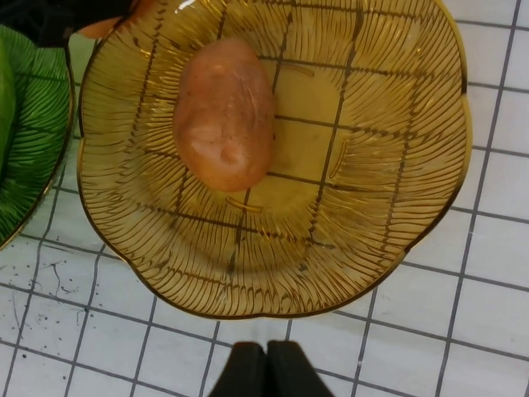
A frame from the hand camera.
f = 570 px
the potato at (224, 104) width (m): 0.062
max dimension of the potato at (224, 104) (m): 0.094
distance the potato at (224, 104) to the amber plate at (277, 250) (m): 0.103
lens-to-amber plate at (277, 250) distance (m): 0.381
